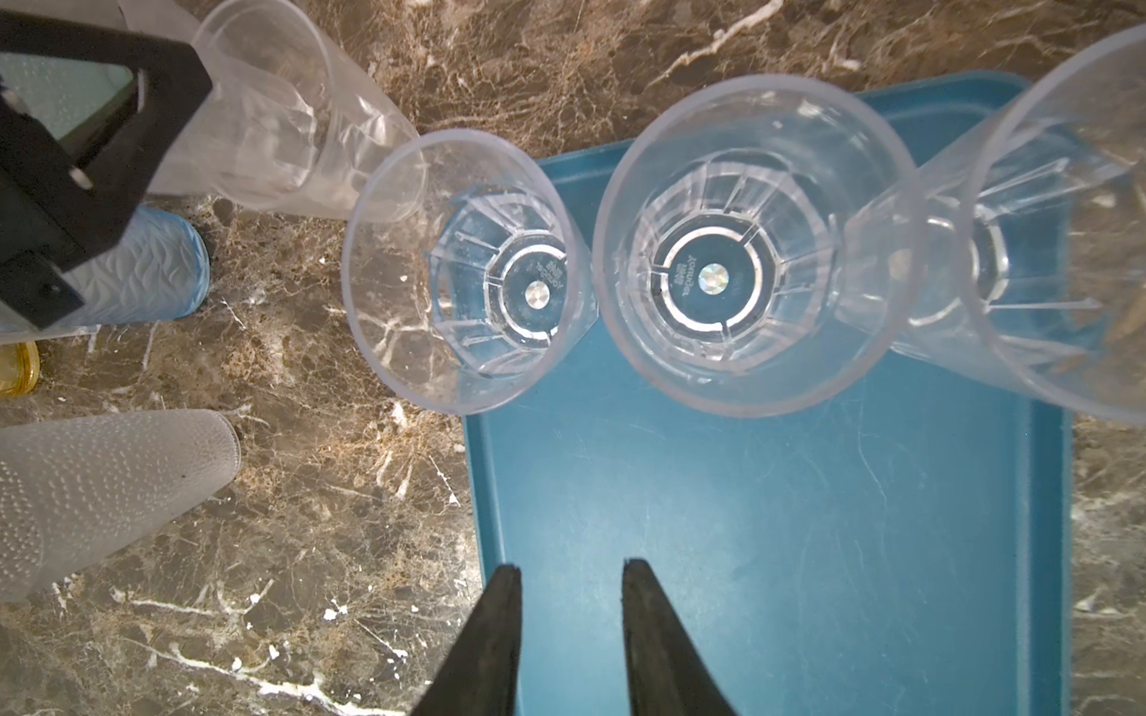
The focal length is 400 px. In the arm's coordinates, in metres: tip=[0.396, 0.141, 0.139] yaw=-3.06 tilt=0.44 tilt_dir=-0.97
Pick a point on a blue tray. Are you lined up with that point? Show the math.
Blue tray: at (849, 535)
Spot straight below the gripper: (625, 438)
Gap right in the image ≈ 0.108 m
Gap up in the image ≈ -0.038 m
Image right, in the arm's axes = (cos(yaw), sin(yaw)) = (cos(-3.06), sin(-3.06)) = (-0.997, -0.082)
Image up, in the arm's axes = (-sin(yaw), cos(yaw)) = (0.082, -0.997)
Move = gap right · image right + gap up · image up = 0.108 · (-0.997, -0.082) + (-0.038) · (0.082, -0.997) = (-0.111, 0.029) m
Goal = tip + move = (0.396, 0.141) + (-0.111, 0.029) = (0.285, 0.170) m
Distance to move = √((-0.111)² + 0.029²) = 0.115 m
Lined up (within 0.02 m)? 0.115 ≥ 0.02, so no
